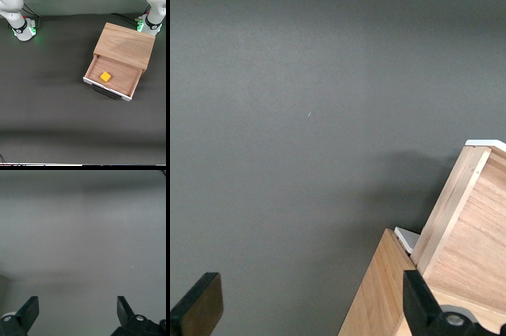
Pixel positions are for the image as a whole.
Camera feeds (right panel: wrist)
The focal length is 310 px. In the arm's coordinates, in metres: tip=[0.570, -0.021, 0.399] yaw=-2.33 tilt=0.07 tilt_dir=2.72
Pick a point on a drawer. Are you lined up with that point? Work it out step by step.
Drawer: pixel (491, 243)
Where the gripper would land: (323, 174)
Gap right in the image ≈ 0.262 m
Gap up in the image ≈ -0.097 m
Image right, in the arm's axes = (cos(yaw), sin(yaw)) = (cos(-2.33), sin(-2.33)) = (-0.688, -0.725)
Image up, in the arm's axes = (-sin(yaw), cos(yaw)) = (0.725, -0.688)
Move = gap right × image right + gap up × image up = 0.262 × (-0.688, -0.725) + (-0.097) × (0.725, -0.688) = (-0.251, -0.123) m
Target = tip + move = (0.570, -0.021) + (-0.251, -0.123) = (0.319, -0.144) m
Distance to move = √((-0.251)² + (-0.123)²) = 0.280 m
Lined up (within 0.02 m)? 0.280 ≥ 0.02, so no
